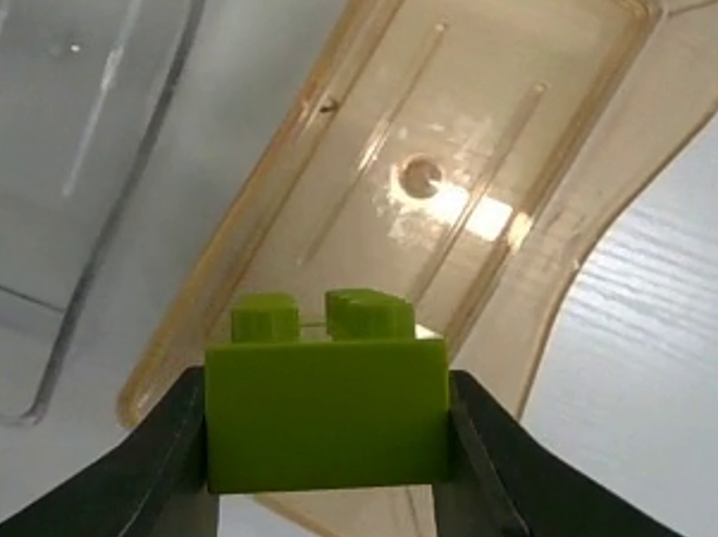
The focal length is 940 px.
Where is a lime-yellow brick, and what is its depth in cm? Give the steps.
Location: (325, 409)
Edge pixels: (206, 397), (449, 384)
Span in pixels = sqrt((449 - 206)^2 + (397 - 384)^2) = 243 px
True span ≈ 3.2 cm
Depth = focal length * true span / span in pixels = 940 * 3.2 / 243 = 12.4 cm
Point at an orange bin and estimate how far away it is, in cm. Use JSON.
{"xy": [521, 94], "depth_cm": 26.1}
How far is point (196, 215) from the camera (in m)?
0.26
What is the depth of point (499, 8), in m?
0.26
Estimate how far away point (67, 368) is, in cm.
26.4
